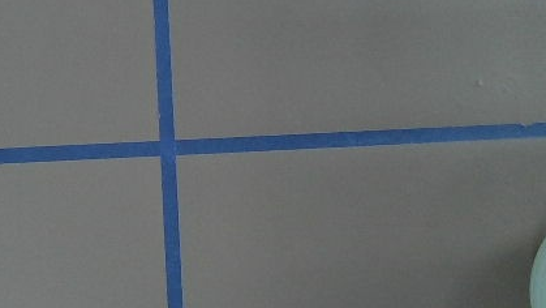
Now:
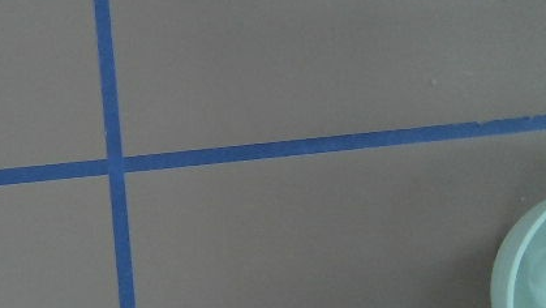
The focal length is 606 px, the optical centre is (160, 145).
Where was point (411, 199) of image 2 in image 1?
[452, 195]
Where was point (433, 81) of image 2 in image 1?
[480, 81]
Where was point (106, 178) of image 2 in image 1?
[157, 159]
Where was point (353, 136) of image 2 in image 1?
[399, 131]
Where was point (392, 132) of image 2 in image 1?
[438, 129]
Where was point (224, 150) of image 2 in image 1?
[273, 139]
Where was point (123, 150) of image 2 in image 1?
[175, 133]
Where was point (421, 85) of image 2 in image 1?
[468, 85]
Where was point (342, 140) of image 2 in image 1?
[388, 134]
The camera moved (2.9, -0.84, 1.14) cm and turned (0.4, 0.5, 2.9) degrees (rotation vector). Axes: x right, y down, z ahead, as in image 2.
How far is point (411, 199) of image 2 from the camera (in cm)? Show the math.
Match in image 1: (452, 195)
Lens distortion: small
With the camera's turn undone = (452, 195) rotated by (-0.4, -0.5, -2.9) degrees = (448, 184)
Shift in x = 448 - 411 = 37 px
Pixels from centre = 448 - 160 = 288 px
Depth = (focal length * move right - pixels from centre * move ahead) / shift = (606 * 2.9 - 288 * 1.14) / 37 = (1757.4 - 328.32) / 37 = 1429.08 / 37 = 38.6 cm
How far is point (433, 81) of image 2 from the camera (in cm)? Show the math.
Match in image 1: (480, 81)
Lens distortion: small
With the camera's turn undone = (480, 81) rotated by (-0.4, -0.5, -2.9) degrees = (470, 70)
Shift in x = 470 - 433 = 37 px
Pixels from centre = 470 - 160 = 310 px
Depth = (focal length * move right - pixels from centre * move ahead) / shift = (606 * 2.9 - 310 * 1.14) / 37 = (1757.4 - 353.4) / 37 = 1404 / 37 = 37.9 cm
